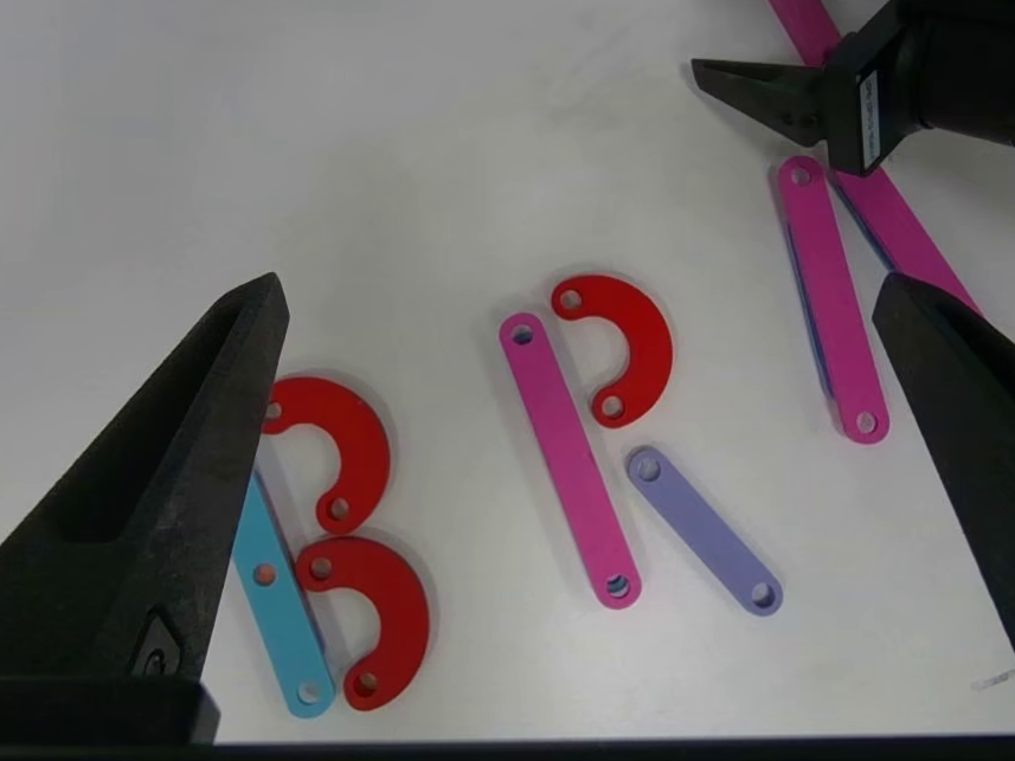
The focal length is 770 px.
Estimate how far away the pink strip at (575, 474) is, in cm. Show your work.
Physical size ≈ 13.1 cm
Edges: (515, 315), (625, 606)
Size in the image = √((625 − 515)² + (606 − 315)²) = 311 px
Depth = focal length × physical size ÷ size in the image = 770 × 13.1 ÷ 311 = 32.4 cm
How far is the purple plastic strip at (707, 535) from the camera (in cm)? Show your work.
Physical size ≈ 9.1 cm
Edges: (632, 452), (775, 610)
Size in the image = √((775 − 632)² + (610 − 452)²) = 213 px
Depth = focal length × physical size ÷ size in the image = 770 × 9.1 ÷ 213 = 32.9 cm
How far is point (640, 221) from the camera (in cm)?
34.9
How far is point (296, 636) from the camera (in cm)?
30.8
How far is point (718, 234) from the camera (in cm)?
34.8
